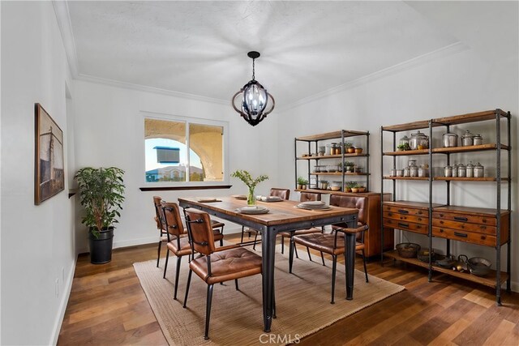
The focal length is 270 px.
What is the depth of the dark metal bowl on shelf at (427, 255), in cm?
329.5
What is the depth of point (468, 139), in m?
2.947
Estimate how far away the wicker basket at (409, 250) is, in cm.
341.8
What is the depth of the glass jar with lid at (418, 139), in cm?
337.1
